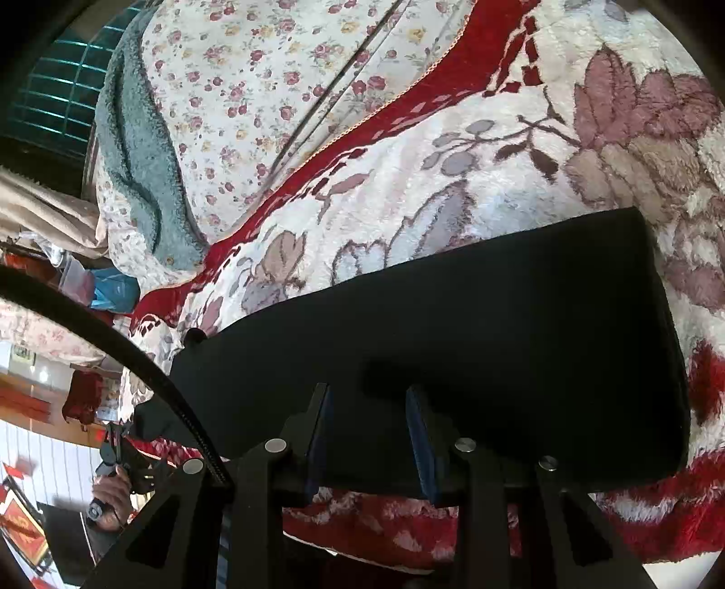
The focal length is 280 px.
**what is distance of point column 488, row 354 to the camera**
approx. 10.8 centimeters

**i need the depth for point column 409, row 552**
approx. 12.3 centimeters

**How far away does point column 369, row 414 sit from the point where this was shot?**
approx. 13.4 centimeters

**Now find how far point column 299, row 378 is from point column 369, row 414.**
approx. 5.8 centimeters

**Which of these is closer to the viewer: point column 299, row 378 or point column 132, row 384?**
point column 299, row 378

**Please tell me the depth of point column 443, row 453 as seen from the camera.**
approx. 7.3 centimeters

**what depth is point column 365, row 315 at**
approx. 15.6 centimeters

